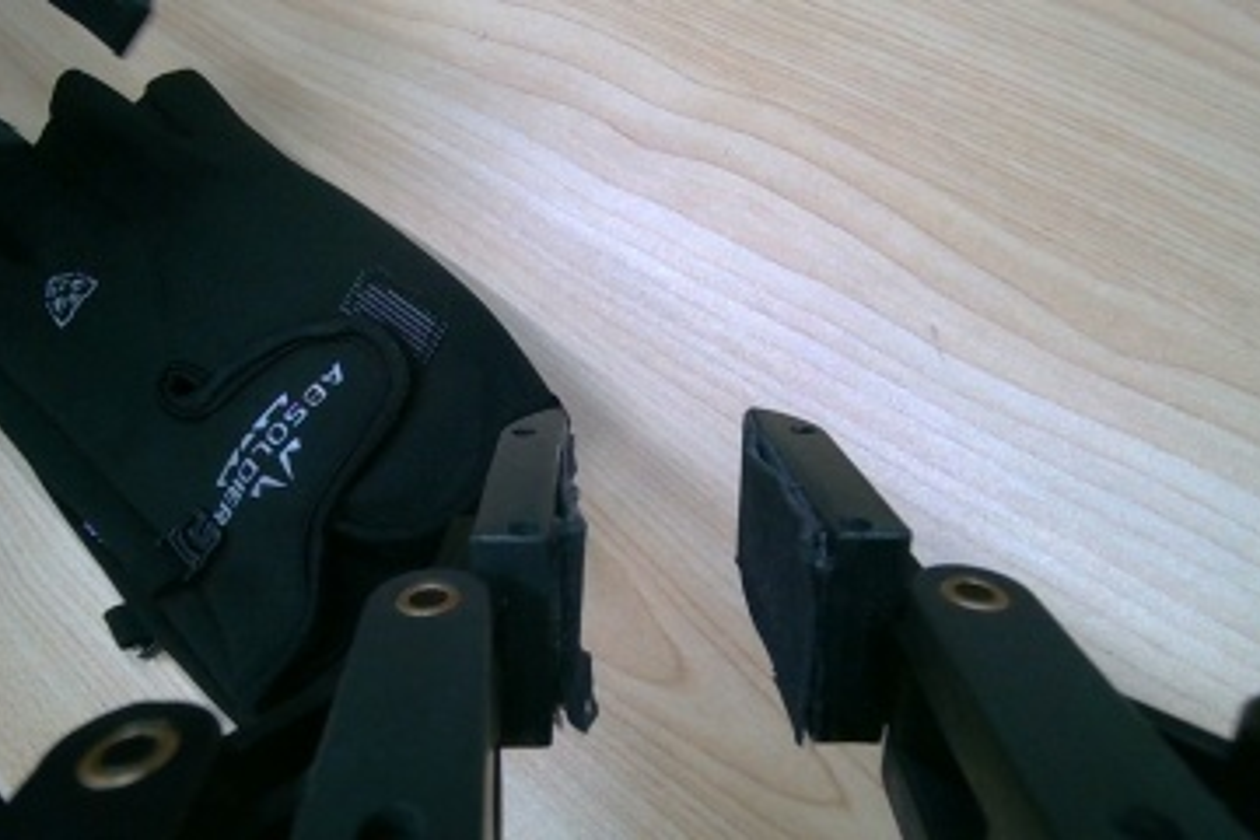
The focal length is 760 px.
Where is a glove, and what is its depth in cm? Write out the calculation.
Position in the image: (253, 386)
Edges: (46, 486), (317, 178)
Size in pixels = √((317 − 46)² + (486 − 178)²) = 410 px
Actual size ≈ 9.8 cm
Depth = focal length × actual size / size in pixels = 760 × 9.8 / 410 = 18.2 cm
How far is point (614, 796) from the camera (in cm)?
15.9
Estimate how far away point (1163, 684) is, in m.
0.155
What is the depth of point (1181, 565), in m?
0.162
